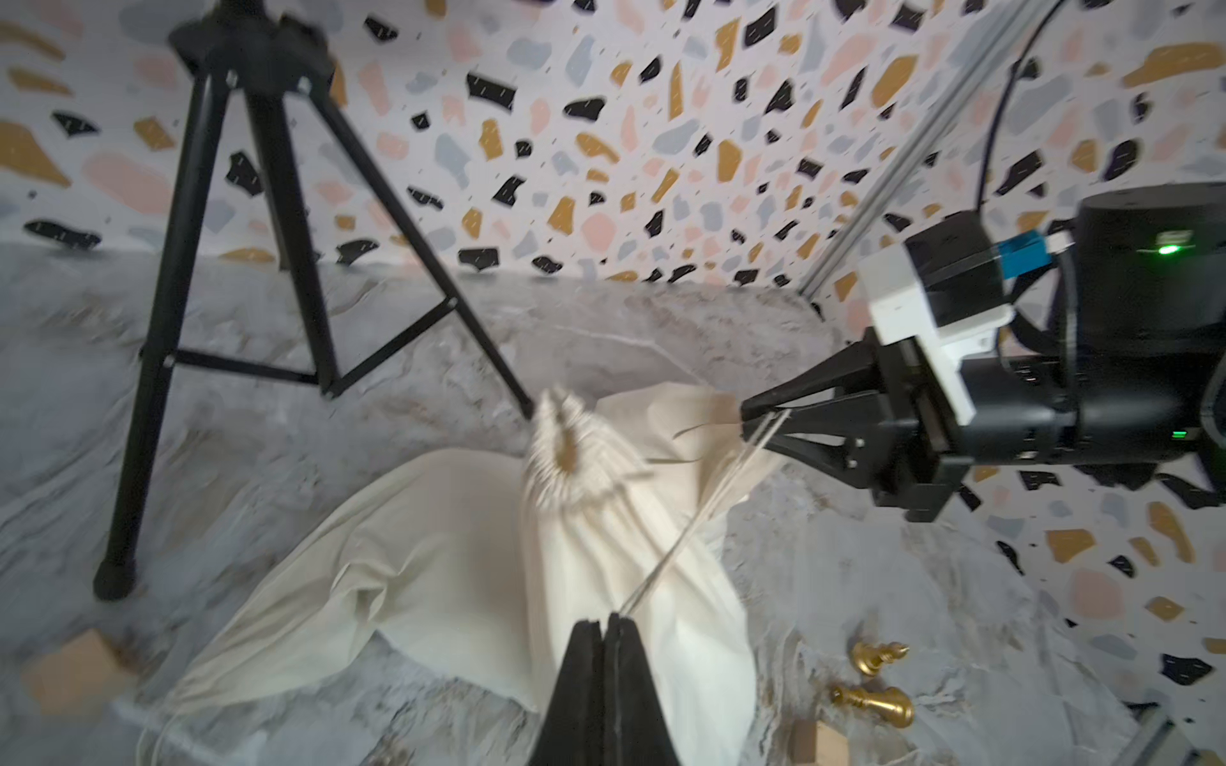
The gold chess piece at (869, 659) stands 4.5 centimetres high.
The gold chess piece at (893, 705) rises 2.6 centimetres from the table.
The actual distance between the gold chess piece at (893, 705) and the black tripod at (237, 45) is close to 63.5 centimetres.
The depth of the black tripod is 20.8 centimetres.
